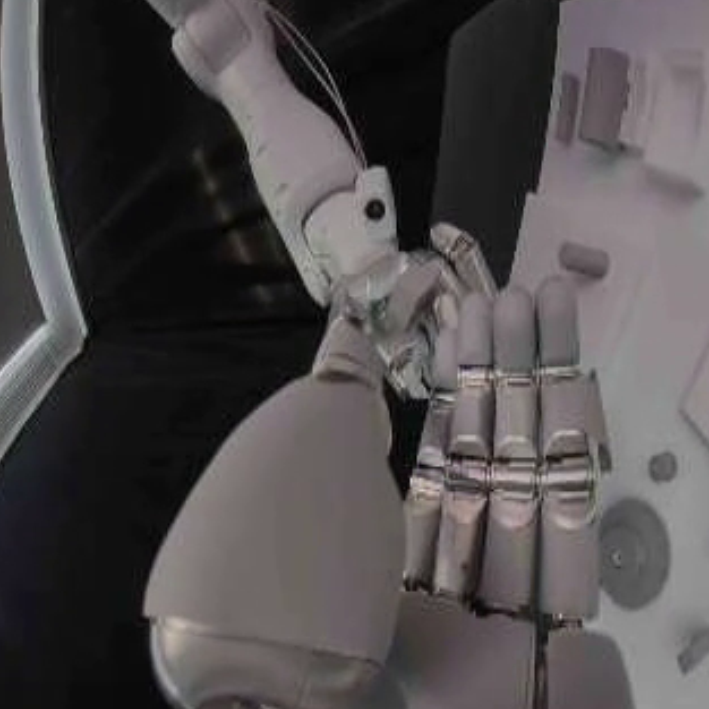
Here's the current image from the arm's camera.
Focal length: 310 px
how far away is the spot at pixel column 198, row 268 from the round gear near column 626, row 537
In cm, please.
150.8
How far does the camera sit from the round gear near column 626, row 537, in cm?
13.4
How far off is the spot at pixel column 198, row 268 from whoever took this picture, in cm?
129.7
What depth does the camera see the spot at pixel column 583, row 193 at, in cm?
20.1
